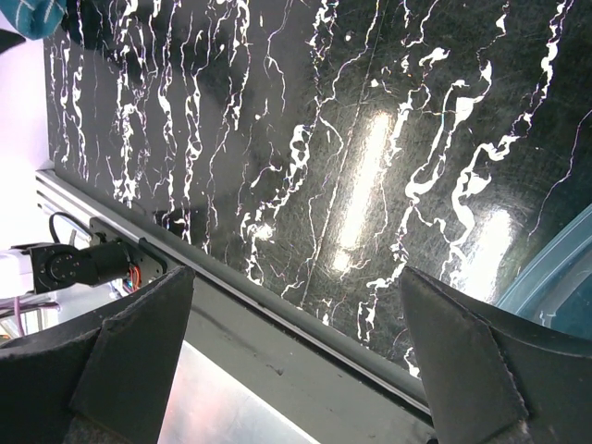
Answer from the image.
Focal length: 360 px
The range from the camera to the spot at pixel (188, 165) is 0.48 meters.
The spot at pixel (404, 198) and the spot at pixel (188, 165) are 0.29 meters apart.
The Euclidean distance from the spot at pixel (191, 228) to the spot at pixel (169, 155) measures 0.10 meters.
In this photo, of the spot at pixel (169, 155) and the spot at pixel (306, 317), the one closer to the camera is the spot at pixel (306, 317).
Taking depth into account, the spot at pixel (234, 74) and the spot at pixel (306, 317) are 0.29 meters apart.
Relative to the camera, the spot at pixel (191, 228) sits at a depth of 0.50 meters.
